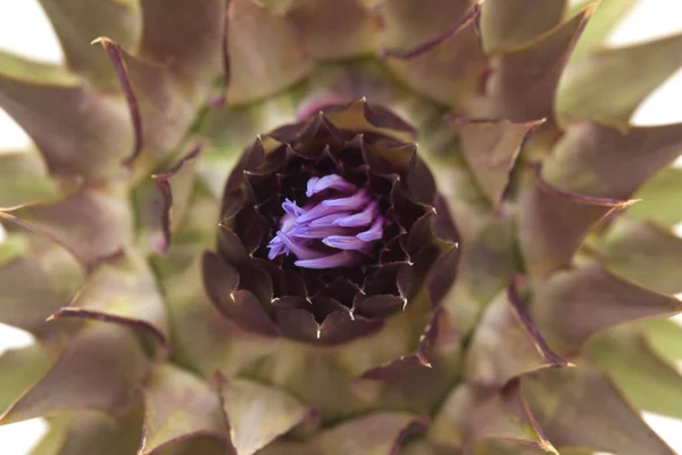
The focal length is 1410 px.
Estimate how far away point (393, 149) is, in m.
0.22
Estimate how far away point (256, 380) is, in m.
0.24
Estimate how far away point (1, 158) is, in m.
0.25
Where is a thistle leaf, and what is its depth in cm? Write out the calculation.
Location: (151, 102)
Edges: (107, 38), (172, 150)
Size in the image = sqrt((172 - 107)^2 + (150 - 38)^2) = 129 px
Real size ≈ 2.2 cm
Distance from the camera = focal length * real size / size in the image = 1410 * 2.2 / 129 = 24.0 cm
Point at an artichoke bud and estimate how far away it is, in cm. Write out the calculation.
Location: (329, 228)
Edges: (233, 319), (415, 143)
Size in the image = sqrt((415 - 233)^2 + (319 - 143)^2) = 253 px
Real size ≈ 3.9 cm
Distance from the camera = focal length * real size / size in the image = 1410 * 3.9 / 253 = 21.7 cm
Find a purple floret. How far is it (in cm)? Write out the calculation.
Location: (329, 225)
Edges: (268, 247), (377, 206)
Size in the image = sqrt((377 - 268)^2 + (247 - 206)^2) = 116 px
Real size ≈ 1.8 cm
Distance from the camera = focal length * real size / size in the image = 1410 * 1.8 / 116 = 21.9 cm
